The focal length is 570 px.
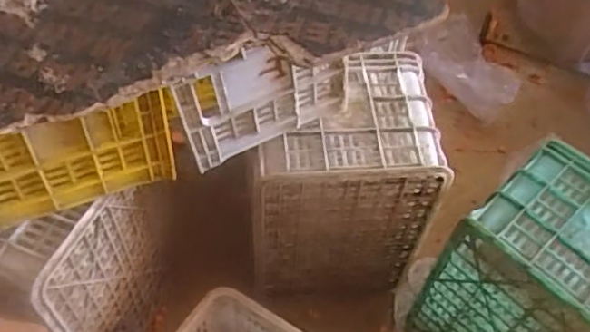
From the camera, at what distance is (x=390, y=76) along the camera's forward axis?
114.6 cm

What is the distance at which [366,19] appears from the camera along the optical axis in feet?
2.092

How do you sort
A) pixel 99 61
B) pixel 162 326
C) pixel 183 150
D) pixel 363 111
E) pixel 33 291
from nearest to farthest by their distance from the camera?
pixel 99 61
pixel 33 291
pixel 363 111
pixel 162 326
pixel 183 150

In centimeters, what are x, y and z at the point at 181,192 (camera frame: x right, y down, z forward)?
(-27.3, 6.4, 137.3)

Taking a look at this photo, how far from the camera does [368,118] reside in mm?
1076

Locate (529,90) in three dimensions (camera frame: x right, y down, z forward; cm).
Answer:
(82.1, -26.5, 200.4)

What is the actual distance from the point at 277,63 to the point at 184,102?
14.9cm

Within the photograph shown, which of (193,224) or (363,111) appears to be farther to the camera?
(193,224)

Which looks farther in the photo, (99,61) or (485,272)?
(485,272)

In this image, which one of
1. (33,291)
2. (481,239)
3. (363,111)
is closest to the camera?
(33,291)

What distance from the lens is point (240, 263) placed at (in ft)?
4.572

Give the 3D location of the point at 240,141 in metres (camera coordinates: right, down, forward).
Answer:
(-0.090, -0.041, 0.952)

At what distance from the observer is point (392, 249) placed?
1241 mm

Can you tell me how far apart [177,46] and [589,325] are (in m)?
0.748

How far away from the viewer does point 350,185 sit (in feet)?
3.348

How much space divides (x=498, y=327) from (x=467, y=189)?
0.739 metres

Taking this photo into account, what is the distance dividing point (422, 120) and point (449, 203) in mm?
726

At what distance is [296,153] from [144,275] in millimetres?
430

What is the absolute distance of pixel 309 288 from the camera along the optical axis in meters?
1.334

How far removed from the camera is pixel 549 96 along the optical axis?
77.07 inches

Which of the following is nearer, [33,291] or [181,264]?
[33,291]

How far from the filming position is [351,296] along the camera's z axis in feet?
4.495

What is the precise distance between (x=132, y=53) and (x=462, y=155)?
137.8 cm
